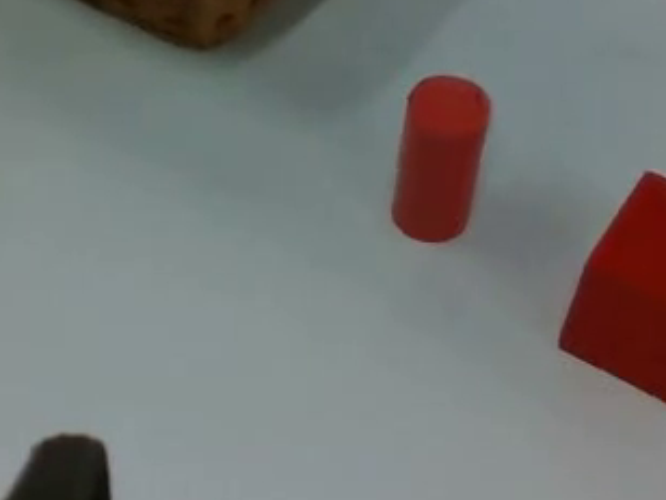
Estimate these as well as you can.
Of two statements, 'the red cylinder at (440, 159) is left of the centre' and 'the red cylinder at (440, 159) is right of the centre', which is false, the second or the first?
the first
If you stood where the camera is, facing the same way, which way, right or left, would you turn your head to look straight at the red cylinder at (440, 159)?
right
